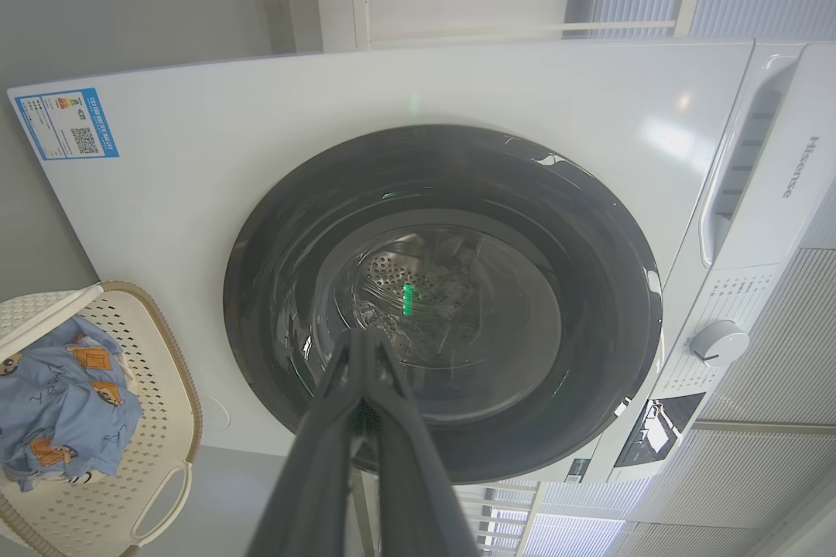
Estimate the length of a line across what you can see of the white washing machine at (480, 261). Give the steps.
Physical size ≈ 75.5 cm
Endpoints: (93, 264), (787, 260)
Size in pixels = sqrt((787 - 93)^2 + (264 - 260)^2) = 694 px
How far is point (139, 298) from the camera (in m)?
0.421
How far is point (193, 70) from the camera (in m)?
0.332
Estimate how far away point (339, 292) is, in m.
0.471
